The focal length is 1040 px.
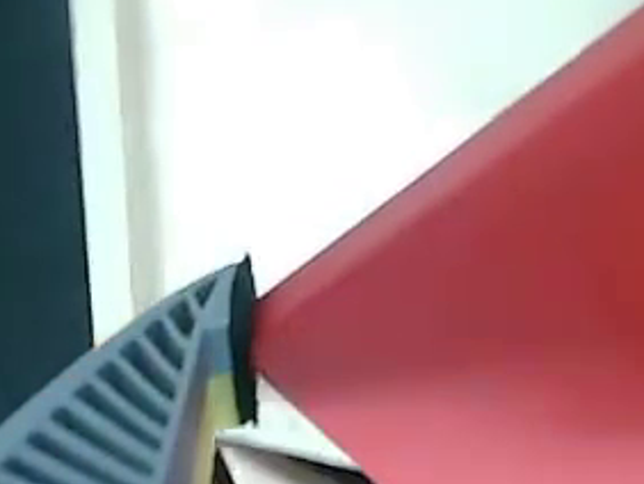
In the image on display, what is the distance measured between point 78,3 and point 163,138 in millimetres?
30

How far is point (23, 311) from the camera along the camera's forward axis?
232 millimetres

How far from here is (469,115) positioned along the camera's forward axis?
0.171m

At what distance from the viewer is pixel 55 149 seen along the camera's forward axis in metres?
0.215

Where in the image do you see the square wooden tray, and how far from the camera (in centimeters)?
(94, 62), 19.5 centimeters

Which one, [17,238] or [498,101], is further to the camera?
[17,238]

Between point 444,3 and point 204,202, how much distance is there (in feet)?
0.202

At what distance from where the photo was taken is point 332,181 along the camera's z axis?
0.186 metres

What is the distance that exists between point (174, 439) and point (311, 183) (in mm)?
93

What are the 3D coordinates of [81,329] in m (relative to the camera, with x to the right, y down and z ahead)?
(-0.051, 0.019, 0.225)

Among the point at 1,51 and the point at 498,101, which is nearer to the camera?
the point at 498,101

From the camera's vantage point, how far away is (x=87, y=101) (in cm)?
19.8

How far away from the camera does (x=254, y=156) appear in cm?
19.1

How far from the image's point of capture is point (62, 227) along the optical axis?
0.220m

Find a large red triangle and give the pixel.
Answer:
(544, 339)

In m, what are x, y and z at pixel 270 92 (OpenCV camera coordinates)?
(-0.009, -0.027, 0.186)

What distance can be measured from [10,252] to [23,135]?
0.089ft

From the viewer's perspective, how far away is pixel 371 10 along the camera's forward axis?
173 millimetres
